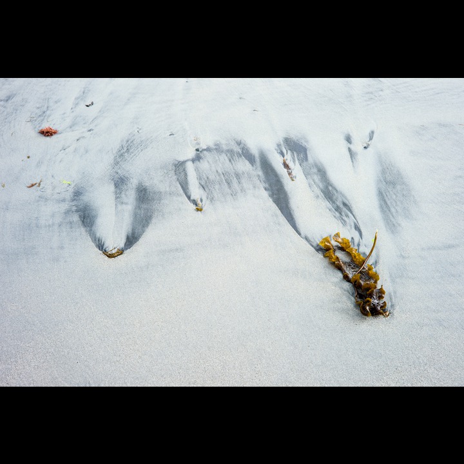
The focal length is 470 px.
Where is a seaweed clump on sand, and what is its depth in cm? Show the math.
Pixel: (357, 274)
Edge pixels: (332, 236), (385, 316)
Size in the image = √((385 - 332)² + (316 - 236)²) = 96 px
Physical size ≈ 29.0 cm
Distance = focal length × physical size / size in the image = 470 × 29.0 / 96 = 142.0 cm
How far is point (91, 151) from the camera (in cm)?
187.6
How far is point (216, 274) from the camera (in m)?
1.468
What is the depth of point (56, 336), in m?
1.344
